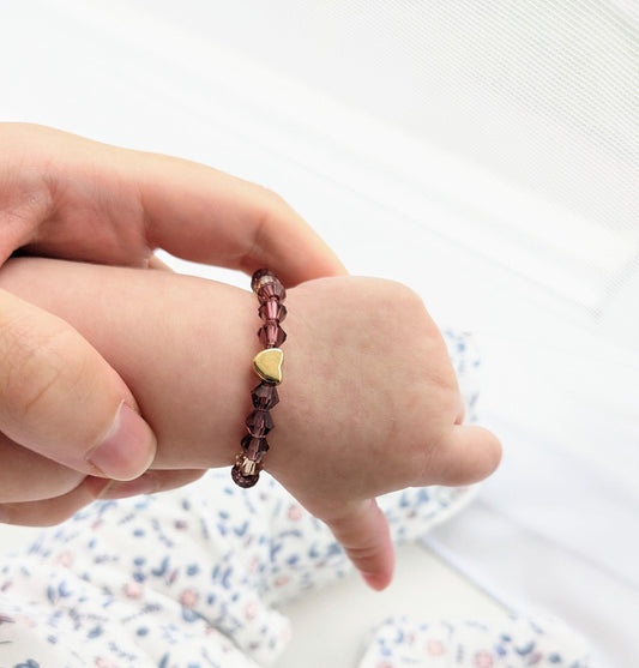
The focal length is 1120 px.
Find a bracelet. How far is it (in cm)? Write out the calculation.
Location: (267, 377)
Edge pixels: (251, 485), (272, 274)
Size in the image = √((272 − 251)² + (485 − 274)²) = 212 px
Real size ≈ 4.1 cm
Distance = focal length × real size / size in the image = 1120 × 4.1 / 212 = 21.7 cm
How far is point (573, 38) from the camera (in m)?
0.251
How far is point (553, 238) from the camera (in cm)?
29.1
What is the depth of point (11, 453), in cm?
22.6
